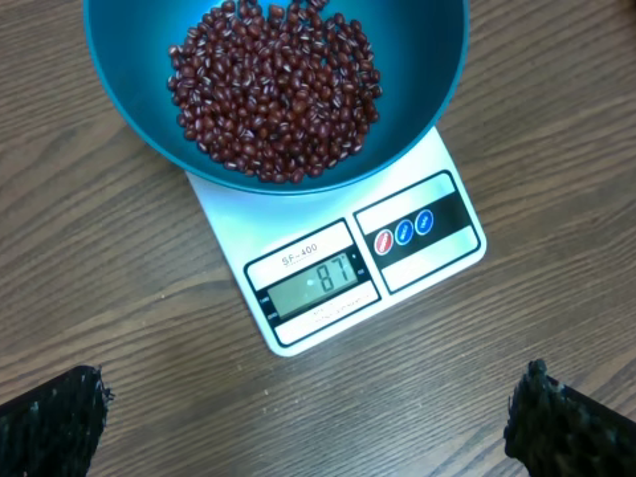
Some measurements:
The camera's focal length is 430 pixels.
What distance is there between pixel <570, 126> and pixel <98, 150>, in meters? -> 0.322
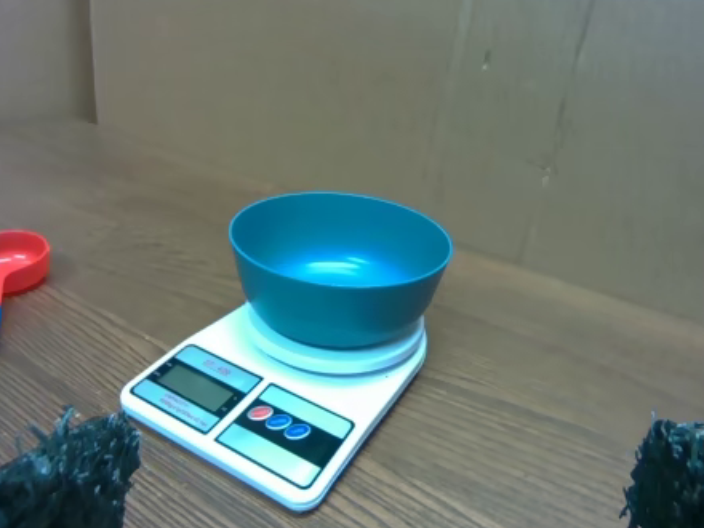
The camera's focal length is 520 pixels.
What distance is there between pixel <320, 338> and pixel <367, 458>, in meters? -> 0.083
